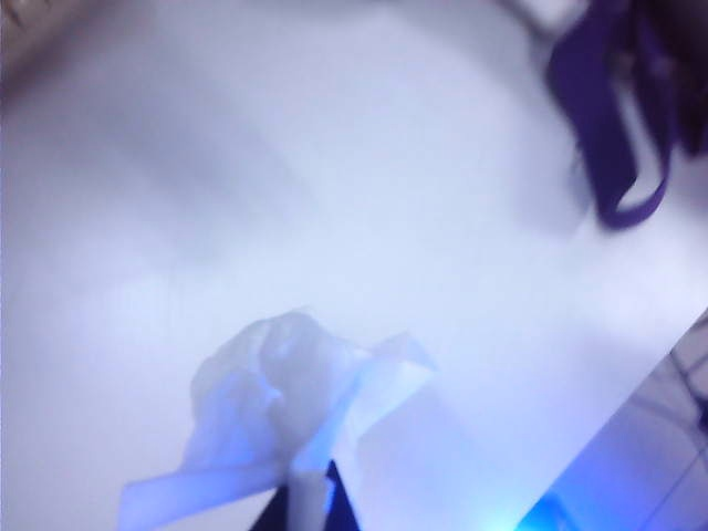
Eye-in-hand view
1. what is distance of the point at (x=95, y=237) to the camera
[inches] Just the number.
11.2
2. Compute the depth of the point at (x=495, y=341) in camera coordinates. [inches] Just the number.
13.1
3. Say the depth of the point at (x=64, y=48). [inches] Just the number.
11.5
